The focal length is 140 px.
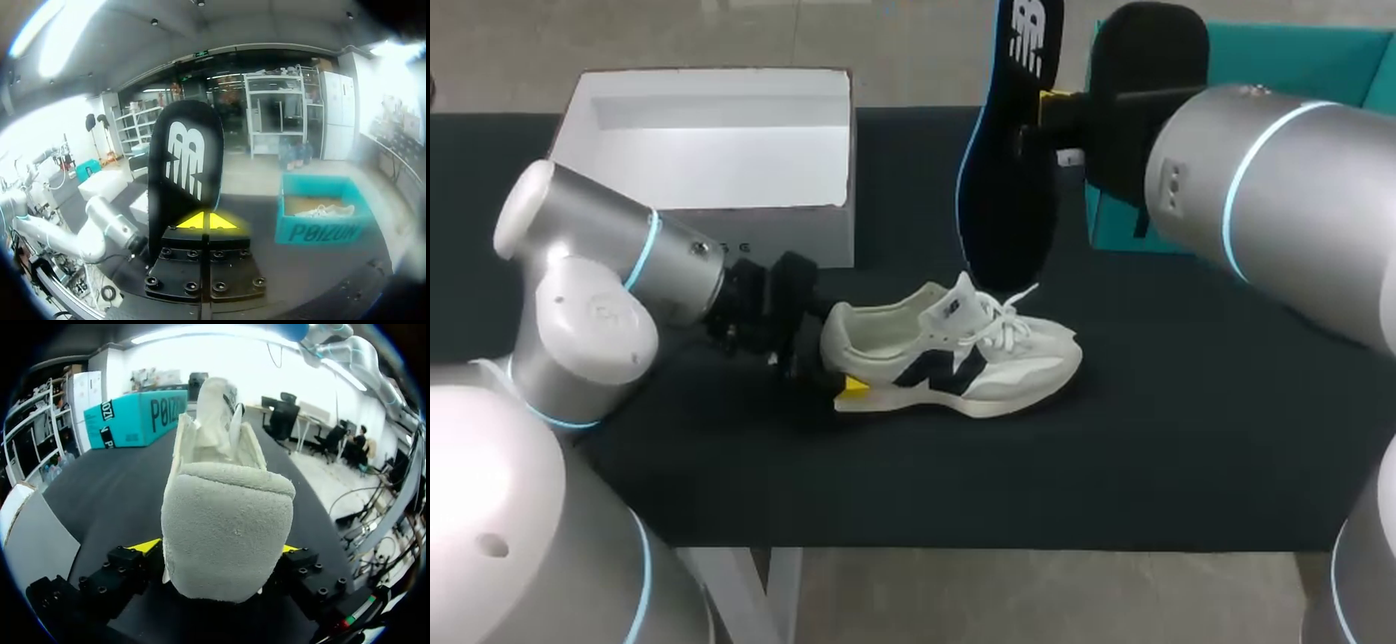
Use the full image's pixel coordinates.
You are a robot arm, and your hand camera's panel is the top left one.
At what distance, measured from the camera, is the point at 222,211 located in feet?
2.19

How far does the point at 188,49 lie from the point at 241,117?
212.0cm

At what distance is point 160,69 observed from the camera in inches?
122.69

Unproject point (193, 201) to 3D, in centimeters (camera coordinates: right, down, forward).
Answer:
(-1.4, 3.8, 12.3)

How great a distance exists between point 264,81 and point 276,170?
1.74m

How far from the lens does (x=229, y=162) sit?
9.815ft

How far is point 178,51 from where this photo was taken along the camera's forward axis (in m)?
2.58

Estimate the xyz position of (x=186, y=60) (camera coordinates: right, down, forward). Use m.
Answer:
(-0.543, -2.508, 2.814)

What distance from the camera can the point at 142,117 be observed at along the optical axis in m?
3.84

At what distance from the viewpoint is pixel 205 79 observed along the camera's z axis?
304.6 cm

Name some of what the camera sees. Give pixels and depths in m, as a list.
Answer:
- teal box [319,230]: 0.326 m

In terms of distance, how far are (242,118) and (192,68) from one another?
1.81 meters

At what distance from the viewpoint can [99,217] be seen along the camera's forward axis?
0.31m

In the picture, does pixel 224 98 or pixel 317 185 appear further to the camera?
pixel 224 98

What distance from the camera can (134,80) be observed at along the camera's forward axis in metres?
3.44

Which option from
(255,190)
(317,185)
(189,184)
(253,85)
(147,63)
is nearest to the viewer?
(189,184)

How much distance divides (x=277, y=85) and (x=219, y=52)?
4.975ft

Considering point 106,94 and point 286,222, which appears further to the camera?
point 106,94
